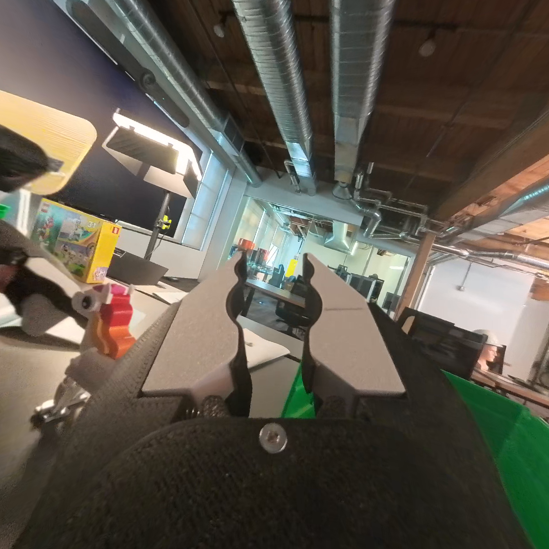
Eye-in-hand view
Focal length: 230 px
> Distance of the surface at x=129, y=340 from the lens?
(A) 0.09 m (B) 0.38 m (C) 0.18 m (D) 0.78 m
C
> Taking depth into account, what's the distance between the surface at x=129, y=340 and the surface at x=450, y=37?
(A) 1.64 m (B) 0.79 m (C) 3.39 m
C
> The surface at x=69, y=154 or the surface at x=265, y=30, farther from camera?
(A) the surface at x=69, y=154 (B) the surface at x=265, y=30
B
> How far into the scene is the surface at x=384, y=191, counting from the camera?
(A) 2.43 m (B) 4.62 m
B
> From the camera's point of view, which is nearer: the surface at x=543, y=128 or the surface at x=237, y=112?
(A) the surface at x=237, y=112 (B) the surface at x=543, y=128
B
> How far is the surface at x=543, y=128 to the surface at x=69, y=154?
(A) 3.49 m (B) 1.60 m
A
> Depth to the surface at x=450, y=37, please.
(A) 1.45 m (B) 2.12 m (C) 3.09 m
B
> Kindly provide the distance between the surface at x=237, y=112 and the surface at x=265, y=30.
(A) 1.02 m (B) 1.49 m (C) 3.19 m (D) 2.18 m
D
